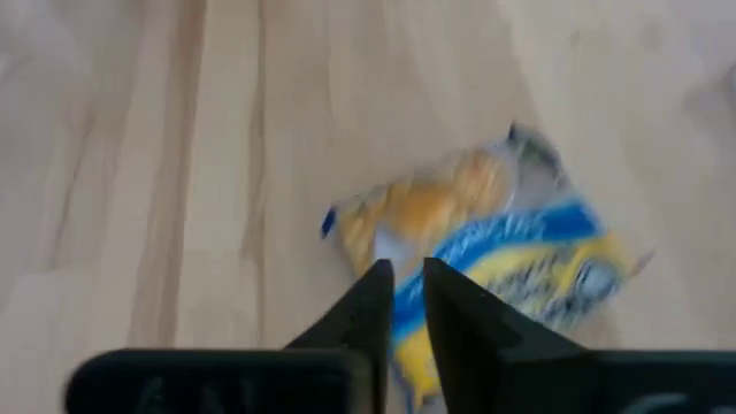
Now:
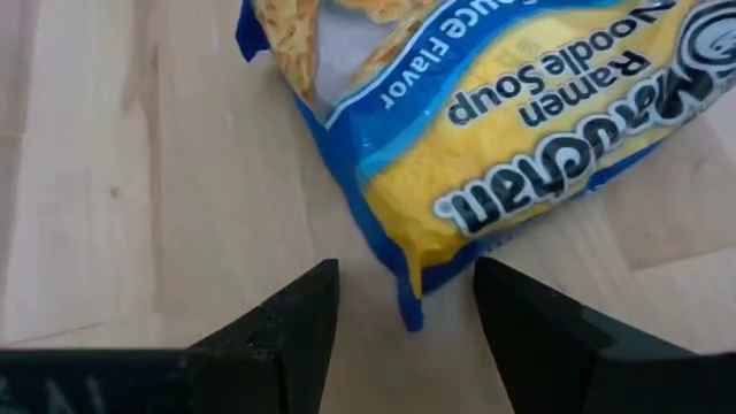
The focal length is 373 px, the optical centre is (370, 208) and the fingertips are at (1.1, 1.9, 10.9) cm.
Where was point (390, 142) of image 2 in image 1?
[411, 322]
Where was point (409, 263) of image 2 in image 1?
[415, 392]
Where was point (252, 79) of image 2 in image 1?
[324, 247]
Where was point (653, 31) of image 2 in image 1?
[565, 269]
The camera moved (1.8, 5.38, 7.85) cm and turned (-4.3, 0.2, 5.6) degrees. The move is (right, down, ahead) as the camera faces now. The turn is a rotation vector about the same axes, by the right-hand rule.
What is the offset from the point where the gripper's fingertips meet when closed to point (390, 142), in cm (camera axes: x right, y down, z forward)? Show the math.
Same point in image 1: (411, 322)
Lens distortion: small
Corrected for the turn = (411, 322) rotated by (4.3, -0.2, -5.6) degrees = (418, 288)
Shift in y = 288 - 142 = 146 px
Pixels from centre = 288 - 208 = 80 px
Depth = (focal length * move down - pixels from centre * move ahead) / shift = (373 * 5.38 - 80 * 7.85) / 146 = (2006.74 - 628) / 146 = 1378.74 / 146 = 9.4 cm
Right of the camera = (x - centre x) * depth / focal length = (390 - 370) * 9.4 / 373 = 0.5 cm
Down from the camera = (y - centre y) * depth / focal length = (142 - 208) * 9.4 / 373 = -1.7 cm
Offset = (right, down, depth) - fingertips = (0.5, -1.7, 9.4) - (1.1, 1.9, 10.9) = (-0.6, -3.6, -1.5) cm
Would closing now pinch that exact spot? no
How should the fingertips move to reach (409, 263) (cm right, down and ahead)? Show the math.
Same point in image 1: (415, 392)
Lens distortion: small
Corrected for the turn = (415, 392) rotated by (4.3, -0.2, -5.6) degrees = (428, 353)
Shift in y = 353 - 263 = 90 px
Pixels from centre = 353 - 208 = 145 px
Depth = (focal length * move down - pixels from centre * move ahead) / shift = (373 * 5.38 - 145 * 7.85) / 90 = (2006.74 - 1138.25) / 90 = 868.49 / 90 = 9.6 cm
Right of the camera = (x - centre x) * depth / focal length = (409 - 370) * 9.6 / 373 = 1.0 cm
Down from the camera = (y - centre y) * depth / focal length = (263 - 208) * 9.6 / 373 = 1.4 cm
Offset = (right, down, depth) - fingertips = (1.0, 1.4, 9.6) - (1.1, 1.9, 10.9) = (-0.1, -0.5, -1.3) cm
Would closing now pinch that exact spot? yes
